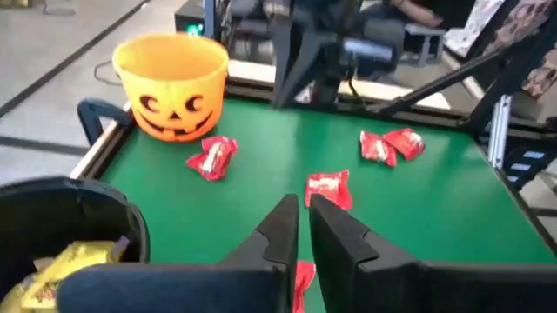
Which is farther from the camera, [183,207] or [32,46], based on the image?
[32,46]

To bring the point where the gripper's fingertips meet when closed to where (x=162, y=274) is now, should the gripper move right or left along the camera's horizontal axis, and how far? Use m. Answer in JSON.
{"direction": "left", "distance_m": 0.025}

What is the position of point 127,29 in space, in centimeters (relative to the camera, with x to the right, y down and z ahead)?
(-150.9, -127.5, 275.6)

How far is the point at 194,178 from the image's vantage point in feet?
1.477

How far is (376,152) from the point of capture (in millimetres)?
546

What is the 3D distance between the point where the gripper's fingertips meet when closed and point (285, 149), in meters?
0.423

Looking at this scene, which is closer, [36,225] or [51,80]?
[36,225]

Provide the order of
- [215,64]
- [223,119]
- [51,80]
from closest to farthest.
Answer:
[215,64], [223,119], [51,80]

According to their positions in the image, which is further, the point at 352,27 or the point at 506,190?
the point at 506,190

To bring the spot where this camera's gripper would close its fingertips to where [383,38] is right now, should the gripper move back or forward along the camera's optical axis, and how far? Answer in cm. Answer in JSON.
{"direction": "forward", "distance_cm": 13.1}

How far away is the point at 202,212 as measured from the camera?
16.06 inches

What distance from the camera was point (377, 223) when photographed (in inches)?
17.30

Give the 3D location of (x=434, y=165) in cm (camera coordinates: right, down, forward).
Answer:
(30.8, 1.3, 55.9)

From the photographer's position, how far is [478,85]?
2708mm

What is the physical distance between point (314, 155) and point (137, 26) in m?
3.081

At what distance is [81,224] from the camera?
293mm

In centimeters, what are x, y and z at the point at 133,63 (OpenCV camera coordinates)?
(-24.6, -16.1, 46.9)

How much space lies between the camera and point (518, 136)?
0.655 metres

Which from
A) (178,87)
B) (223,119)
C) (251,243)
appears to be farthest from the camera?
(223,119)

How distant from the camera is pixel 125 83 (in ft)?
1.366

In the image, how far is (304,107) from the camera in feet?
2.075

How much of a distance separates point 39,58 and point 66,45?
10.92 inches

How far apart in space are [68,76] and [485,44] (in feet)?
12.109

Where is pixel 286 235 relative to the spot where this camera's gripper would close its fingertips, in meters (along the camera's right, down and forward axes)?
(-0.009, 0.000, -0.039)

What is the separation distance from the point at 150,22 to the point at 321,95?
3.050m

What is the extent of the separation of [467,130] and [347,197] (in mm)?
408

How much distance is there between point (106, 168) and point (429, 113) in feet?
2.251
